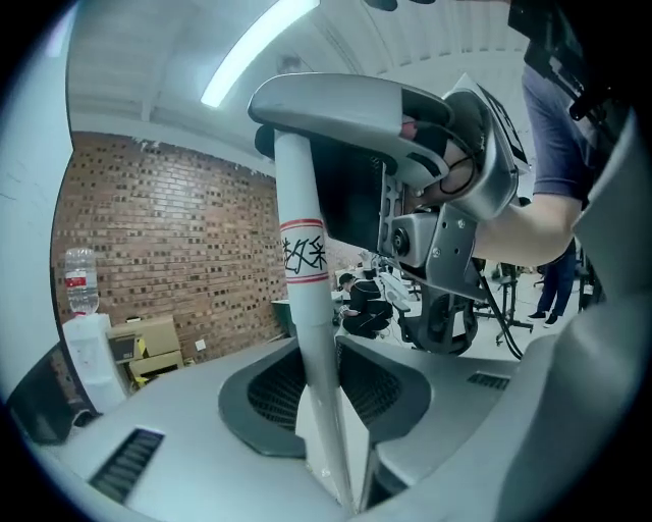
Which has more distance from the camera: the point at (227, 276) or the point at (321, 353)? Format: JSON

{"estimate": "point at (227, 276)"}

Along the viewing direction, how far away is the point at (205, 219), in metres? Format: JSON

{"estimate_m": 1.38}

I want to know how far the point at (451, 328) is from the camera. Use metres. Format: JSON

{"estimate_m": 0.72}

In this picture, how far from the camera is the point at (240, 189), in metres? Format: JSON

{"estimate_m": 1.76}

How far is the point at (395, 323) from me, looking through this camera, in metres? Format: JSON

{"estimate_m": 2.08}

